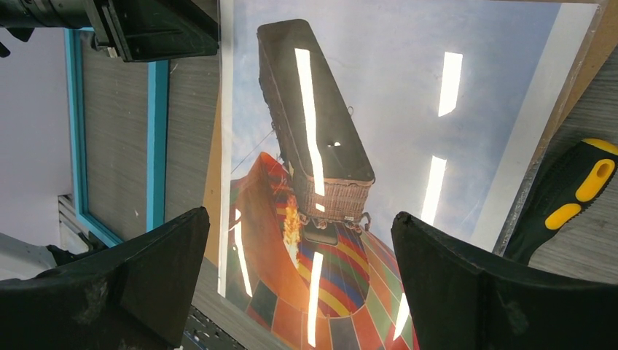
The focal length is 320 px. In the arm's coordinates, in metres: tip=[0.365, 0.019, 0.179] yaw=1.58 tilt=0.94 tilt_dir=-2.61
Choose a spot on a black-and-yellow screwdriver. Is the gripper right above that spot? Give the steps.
Black-and-yellow screwdriver: at (578, 176)
Going straight down, the gripper lands at: (398, 185)
Error right in the image ≈ 0.117 m
Error up in the image ≈ 0.014 m
Image right, in the arm's axes = (cos(yaw), sin(yaw)) = (cos(1.58), sin(1.58)) = (-0.009, 1.000)
Image up, in the arm's axes = (-sin(yaw), cos(yaw)) = (-1.000, -0.009)
Move = error right × image right + error up × image up = 0.117 × (-0.009, 1.000) + 0.014 × (-1.000, -0.009) = (-0.015, 0.117) m
New position = tip + move = (0.365, 0.019) + (-0.015, 0.117) = (0.350, 0.136) m
Length of the move = √((-0.015)² + 0.117²) = 0.118 m
Lined up (within 0.02 m)? 0.118 ≥ 0.02, so no
